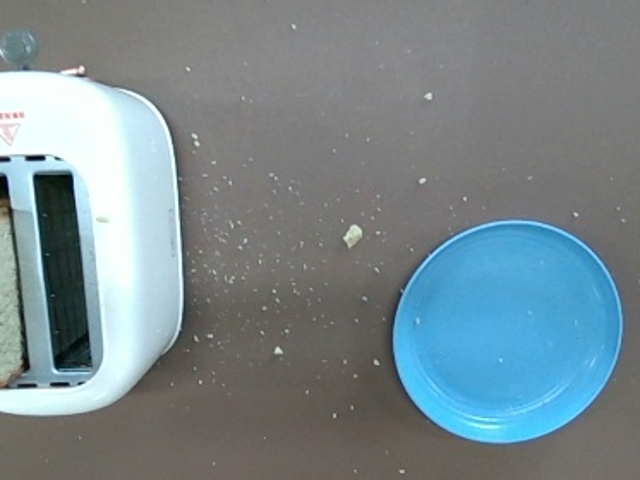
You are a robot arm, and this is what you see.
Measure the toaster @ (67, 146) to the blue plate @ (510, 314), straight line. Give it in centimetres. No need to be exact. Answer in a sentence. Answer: A string stretched from the toaster @ (67, 146) to the blue plate @ (510, 314) would measure 39 centimetres.
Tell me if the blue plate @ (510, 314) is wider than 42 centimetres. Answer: nope
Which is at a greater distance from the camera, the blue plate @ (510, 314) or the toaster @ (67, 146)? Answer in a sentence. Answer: Of the blue plate @ (510, 314) and the toaster @ (67, 146), the one with the larger depth is the blue plate.
